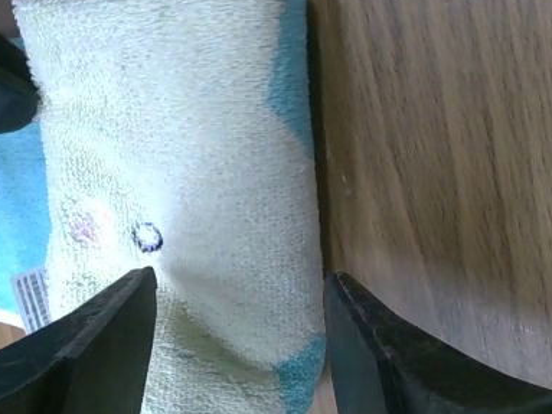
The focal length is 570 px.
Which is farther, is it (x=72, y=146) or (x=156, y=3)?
(x=72, y=146)

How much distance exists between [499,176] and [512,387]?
76mm

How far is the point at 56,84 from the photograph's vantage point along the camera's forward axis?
162mm

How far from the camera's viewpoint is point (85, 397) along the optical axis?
0.089 meters

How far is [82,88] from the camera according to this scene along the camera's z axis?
0.520 ft

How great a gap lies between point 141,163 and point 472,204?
8.8 cm

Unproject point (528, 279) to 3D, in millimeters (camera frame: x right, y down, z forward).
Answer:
(63, 18, 143)

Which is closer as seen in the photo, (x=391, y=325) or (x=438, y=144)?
(x=391, y=325)

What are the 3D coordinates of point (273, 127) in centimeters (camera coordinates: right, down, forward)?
(-0.1, -2.0, 14.3)

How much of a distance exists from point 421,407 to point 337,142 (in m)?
0.102

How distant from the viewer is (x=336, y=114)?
15.5cm

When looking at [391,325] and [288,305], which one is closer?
[391,325]

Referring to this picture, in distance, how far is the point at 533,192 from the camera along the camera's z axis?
13.6 cm

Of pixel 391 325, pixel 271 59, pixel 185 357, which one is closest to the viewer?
pixel 391 325

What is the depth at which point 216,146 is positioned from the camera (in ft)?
0.479

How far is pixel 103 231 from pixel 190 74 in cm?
5.8

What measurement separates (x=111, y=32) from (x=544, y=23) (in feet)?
0.343

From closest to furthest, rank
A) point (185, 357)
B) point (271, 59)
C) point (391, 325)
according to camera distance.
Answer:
point (391, 325)
point (271, 59)
point (185, 357)

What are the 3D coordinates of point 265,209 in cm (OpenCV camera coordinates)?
(-0.3, 0.1, 14.8)

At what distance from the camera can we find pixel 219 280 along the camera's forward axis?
0.512 ft

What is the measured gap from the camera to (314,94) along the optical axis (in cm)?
15.6

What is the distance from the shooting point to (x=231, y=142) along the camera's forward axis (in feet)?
0.474

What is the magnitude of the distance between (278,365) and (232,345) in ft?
0.047
